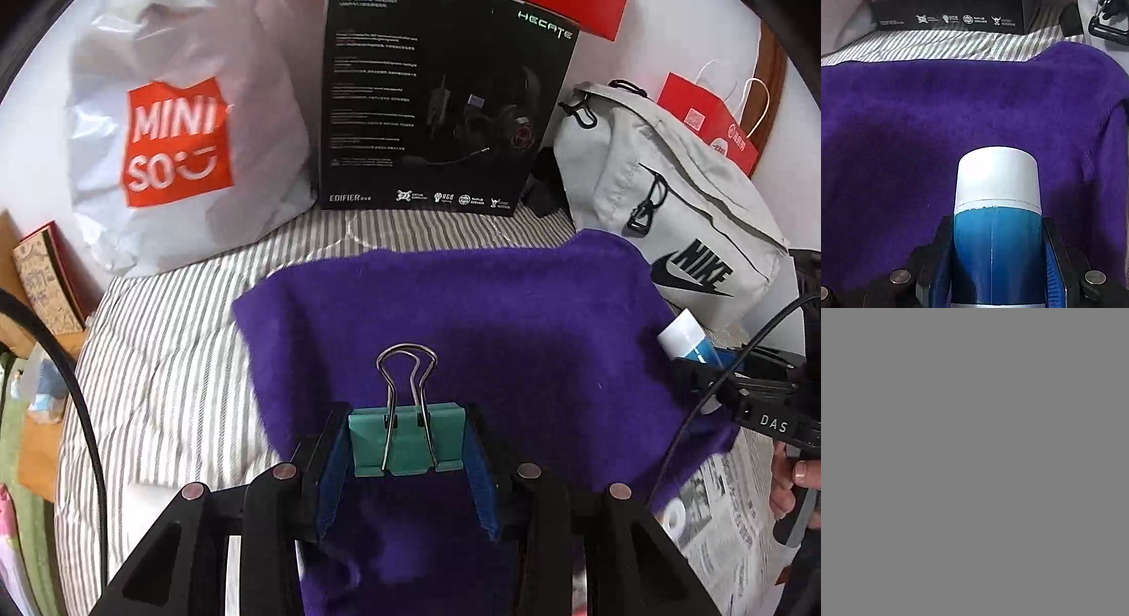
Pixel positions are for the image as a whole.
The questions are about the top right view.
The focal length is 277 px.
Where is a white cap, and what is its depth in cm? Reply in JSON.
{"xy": [998, 178], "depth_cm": 10.1}
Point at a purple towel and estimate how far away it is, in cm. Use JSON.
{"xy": [920, 140], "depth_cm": 21.5}
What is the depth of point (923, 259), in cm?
8.3
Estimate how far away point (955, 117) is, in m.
0.222
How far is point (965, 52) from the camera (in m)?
0.283
